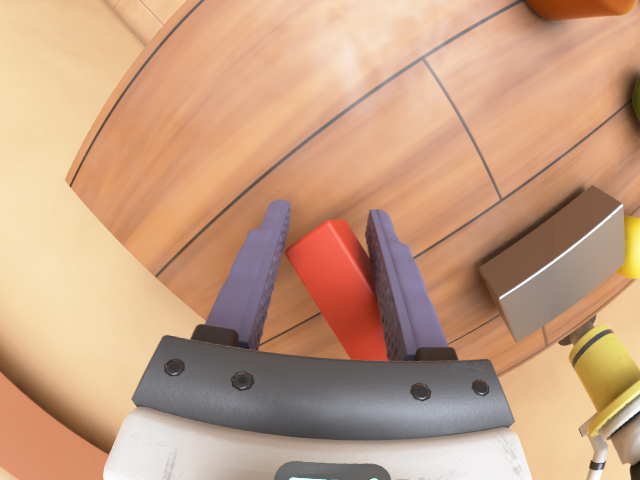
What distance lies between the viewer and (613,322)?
2.751 ft

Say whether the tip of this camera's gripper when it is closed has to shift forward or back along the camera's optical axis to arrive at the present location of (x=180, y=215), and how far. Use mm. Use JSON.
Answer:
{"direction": "forward", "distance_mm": 46}

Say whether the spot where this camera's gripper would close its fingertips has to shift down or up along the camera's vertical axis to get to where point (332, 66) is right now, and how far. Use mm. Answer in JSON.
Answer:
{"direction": "up", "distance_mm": 93}

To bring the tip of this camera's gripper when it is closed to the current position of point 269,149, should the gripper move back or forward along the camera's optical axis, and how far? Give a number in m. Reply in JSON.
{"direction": "forward", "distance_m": 0.020}

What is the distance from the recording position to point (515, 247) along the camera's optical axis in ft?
0.655

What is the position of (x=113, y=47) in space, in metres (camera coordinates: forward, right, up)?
(0.595, -0.604, 0.563)

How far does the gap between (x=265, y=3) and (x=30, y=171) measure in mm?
417

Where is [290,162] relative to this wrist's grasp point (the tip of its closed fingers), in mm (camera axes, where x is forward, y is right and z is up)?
(24, -24, 39)

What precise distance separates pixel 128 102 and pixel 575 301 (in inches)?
15.20

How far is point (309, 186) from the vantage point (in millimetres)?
200

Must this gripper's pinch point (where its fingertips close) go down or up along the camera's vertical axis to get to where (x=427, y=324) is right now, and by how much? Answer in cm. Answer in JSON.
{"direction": "down", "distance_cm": 3.9}

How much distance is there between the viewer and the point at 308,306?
0.253m

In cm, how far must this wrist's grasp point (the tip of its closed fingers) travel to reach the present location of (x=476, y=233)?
12.6

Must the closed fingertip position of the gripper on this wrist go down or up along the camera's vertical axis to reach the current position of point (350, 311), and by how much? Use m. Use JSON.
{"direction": "down", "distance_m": 0.045}

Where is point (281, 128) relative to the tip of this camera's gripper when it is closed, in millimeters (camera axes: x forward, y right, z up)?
(13, -30, 59)

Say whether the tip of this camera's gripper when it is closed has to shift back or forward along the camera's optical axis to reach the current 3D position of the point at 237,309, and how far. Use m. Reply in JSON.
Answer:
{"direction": "back", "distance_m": 0.083}

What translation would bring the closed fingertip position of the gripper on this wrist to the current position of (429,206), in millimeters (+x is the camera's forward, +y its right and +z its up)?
(36, 74, 12)

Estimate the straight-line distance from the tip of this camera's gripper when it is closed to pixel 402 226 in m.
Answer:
0.071

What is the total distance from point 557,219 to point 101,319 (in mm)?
494

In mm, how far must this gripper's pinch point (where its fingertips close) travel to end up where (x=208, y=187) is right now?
95
